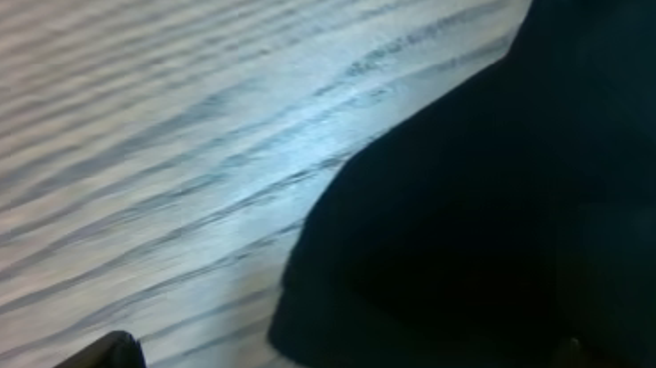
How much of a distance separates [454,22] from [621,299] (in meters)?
0.08

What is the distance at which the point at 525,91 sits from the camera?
0.435 ft

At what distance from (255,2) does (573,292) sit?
0.353 ft

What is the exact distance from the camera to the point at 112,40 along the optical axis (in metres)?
0.15

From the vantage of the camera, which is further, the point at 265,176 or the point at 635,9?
the point at 265,176

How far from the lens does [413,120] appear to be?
0.462ft

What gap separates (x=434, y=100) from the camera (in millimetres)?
142

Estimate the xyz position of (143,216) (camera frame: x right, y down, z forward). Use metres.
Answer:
(-0.048, 0.008, 0.154)

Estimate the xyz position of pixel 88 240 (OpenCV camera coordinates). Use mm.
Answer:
(-63, 15, 156)

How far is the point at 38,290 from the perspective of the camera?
15.7 cm

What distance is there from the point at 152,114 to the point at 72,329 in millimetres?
61

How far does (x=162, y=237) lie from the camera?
0.15 m

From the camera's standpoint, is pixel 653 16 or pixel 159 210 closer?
pixel 653 16

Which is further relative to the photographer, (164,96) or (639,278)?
(164,96)

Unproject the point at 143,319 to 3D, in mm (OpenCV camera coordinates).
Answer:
(-48, 35, 154)

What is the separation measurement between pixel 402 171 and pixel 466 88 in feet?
0.09

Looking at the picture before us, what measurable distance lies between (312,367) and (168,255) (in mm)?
47

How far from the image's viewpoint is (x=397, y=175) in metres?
0.14

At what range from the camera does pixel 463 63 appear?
0.476 ft

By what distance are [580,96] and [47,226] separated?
0.456 ft

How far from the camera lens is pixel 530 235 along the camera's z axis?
0.14 meters
